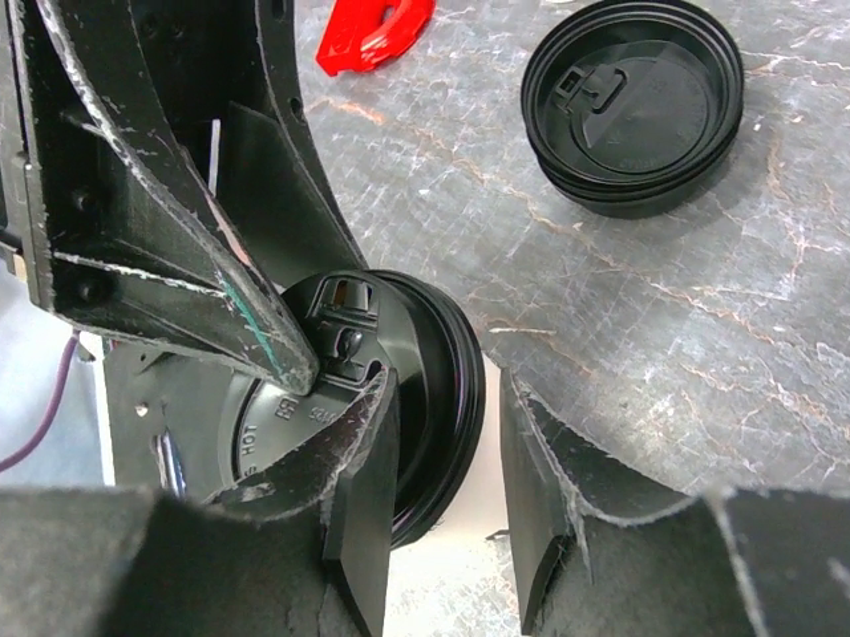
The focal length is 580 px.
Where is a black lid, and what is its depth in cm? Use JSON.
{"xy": [631, 98], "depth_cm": 25.7}
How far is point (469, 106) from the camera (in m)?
0.354
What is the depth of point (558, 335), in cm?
26.7
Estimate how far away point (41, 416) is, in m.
0.470
